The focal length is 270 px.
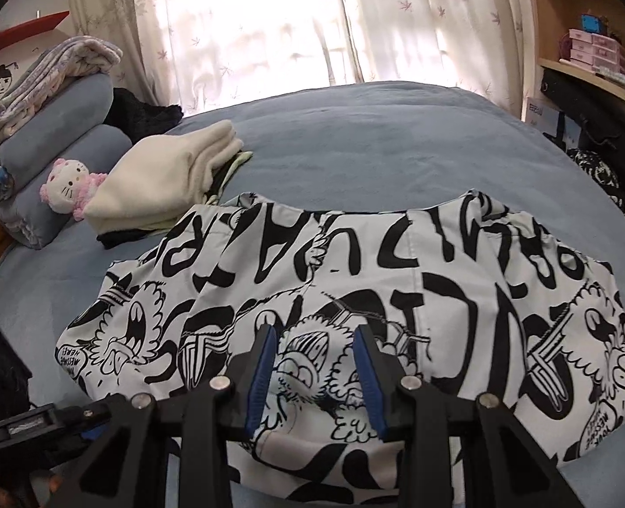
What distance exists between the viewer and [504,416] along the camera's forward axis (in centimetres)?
5.5

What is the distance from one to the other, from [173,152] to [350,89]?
31.33 inches

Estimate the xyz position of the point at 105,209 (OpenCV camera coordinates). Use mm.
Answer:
(-370, -83, 371)

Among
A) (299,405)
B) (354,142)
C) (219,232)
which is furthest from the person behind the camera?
(354,142)

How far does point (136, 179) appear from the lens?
0.39 m

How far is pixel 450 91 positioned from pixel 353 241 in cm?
97.1

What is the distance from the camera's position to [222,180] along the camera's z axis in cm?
46.6

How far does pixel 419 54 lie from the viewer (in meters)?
0.92

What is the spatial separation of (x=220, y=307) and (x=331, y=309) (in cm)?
11.8

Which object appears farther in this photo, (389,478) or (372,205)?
(372,205)

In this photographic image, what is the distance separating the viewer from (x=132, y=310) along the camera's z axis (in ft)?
0.83

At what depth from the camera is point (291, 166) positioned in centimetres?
47.7

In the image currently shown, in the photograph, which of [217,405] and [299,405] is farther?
[299,405]

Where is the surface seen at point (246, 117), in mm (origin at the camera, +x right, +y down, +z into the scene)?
(-226, -472, 825)

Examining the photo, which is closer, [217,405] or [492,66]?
[217,405]

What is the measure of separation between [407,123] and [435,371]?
596 millimetres

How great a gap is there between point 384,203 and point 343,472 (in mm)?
312

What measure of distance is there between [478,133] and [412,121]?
167 millimetres

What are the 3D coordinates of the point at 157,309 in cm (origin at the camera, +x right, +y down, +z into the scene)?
(-16.8, 5.9, 25.3)

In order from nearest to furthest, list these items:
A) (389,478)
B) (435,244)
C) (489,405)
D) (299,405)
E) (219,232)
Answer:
(489,405) < (389,478) < (299,405) < (435,244) < (219,232)

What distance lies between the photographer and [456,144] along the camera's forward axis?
1.539ft

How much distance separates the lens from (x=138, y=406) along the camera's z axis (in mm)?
61

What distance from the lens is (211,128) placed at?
47.2 cm
